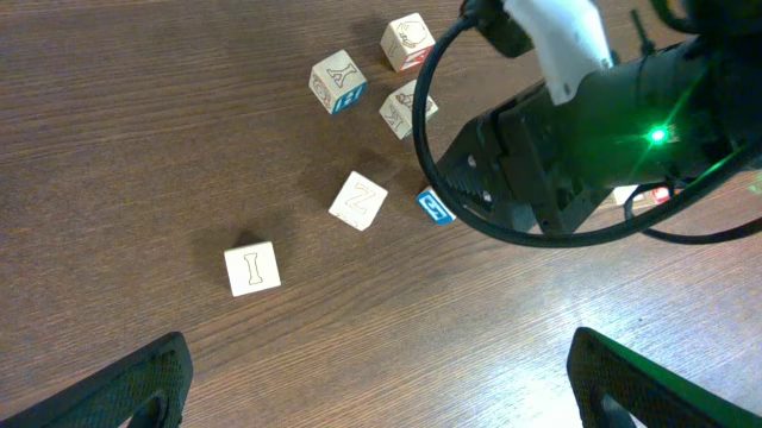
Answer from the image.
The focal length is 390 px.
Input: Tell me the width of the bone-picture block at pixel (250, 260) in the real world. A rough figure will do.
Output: 29 mm
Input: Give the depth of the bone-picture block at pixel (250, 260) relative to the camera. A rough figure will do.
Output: 250 mm
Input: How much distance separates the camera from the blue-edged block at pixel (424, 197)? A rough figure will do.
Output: 306 mm
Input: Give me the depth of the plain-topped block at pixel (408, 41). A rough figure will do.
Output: 310 mm
